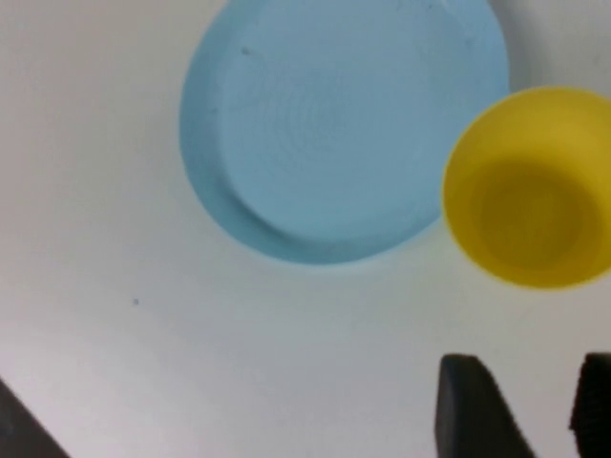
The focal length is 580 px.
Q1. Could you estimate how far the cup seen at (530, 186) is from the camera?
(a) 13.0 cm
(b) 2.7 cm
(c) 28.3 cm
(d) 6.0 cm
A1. c

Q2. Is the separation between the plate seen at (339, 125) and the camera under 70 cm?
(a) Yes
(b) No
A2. a

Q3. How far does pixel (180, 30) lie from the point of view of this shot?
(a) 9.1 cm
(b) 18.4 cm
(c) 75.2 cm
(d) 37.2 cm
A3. d

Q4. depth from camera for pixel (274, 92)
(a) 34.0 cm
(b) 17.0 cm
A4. a

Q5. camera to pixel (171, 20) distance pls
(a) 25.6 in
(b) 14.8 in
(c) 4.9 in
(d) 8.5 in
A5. b

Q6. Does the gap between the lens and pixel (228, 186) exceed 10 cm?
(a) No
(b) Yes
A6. b

